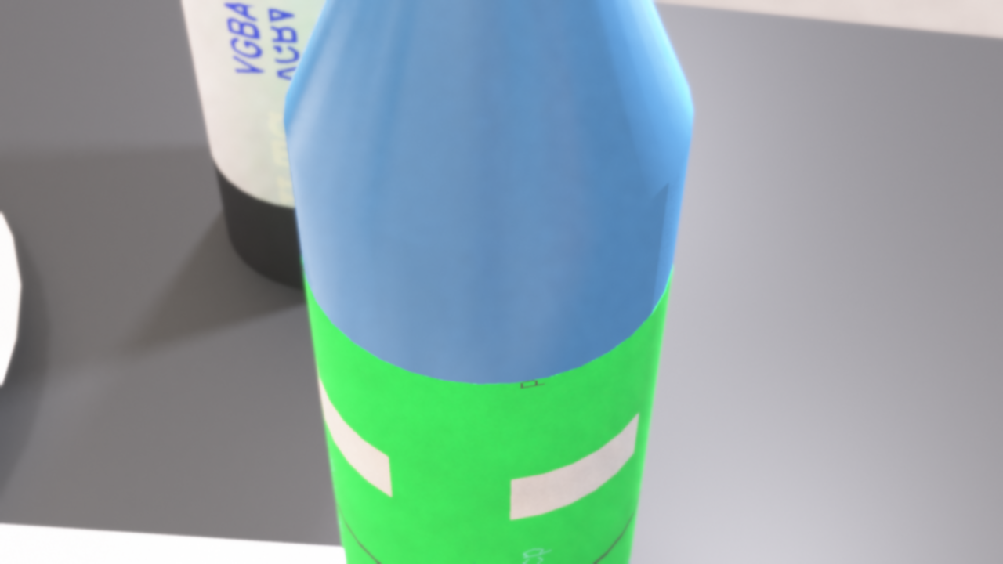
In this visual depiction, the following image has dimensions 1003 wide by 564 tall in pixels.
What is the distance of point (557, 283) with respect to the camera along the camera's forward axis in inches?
9.70

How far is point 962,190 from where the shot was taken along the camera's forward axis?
0.517 m

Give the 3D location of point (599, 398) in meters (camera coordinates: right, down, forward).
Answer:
(0.019, 0.023, 0.279)

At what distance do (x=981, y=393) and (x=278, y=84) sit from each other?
0.242m

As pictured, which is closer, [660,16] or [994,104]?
[994,104]

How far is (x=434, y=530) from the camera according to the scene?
30.5 centimetres

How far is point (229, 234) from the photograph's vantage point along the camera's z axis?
1.613 feet

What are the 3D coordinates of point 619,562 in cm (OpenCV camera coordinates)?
(2.9, 6.9, 34.6)

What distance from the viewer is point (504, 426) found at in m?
0.274

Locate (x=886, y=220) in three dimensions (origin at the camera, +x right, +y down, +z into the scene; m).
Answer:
(0.138, -0.022, 0.507)

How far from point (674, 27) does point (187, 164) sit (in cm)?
20.5

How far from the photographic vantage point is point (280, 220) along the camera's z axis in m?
0.458

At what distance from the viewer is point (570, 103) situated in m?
0.230

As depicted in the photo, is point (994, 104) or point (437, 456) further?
point (994, 104)

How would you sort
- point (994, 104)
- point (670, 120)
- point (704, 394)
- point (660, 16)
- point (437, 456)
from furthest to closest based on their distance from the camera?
point (660, 16) → point (994, 104) → point (704, 394) → point (437, 456) → point (670, 120)

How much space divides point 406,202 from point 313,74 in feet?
0.098

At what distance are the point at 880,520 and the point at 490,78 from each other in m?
0.251

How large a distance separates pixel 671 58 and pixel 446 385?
7.3 centimetres

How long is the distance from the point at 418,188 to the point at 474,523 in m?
0.094

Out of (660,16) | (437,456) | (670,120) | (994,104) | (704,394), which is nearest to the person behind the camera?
(670,120)

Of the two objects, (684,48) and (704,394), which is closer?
(704,394)

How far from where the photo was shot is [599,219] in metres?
0.240

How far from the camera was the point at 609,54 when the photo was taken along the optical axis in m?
0.232
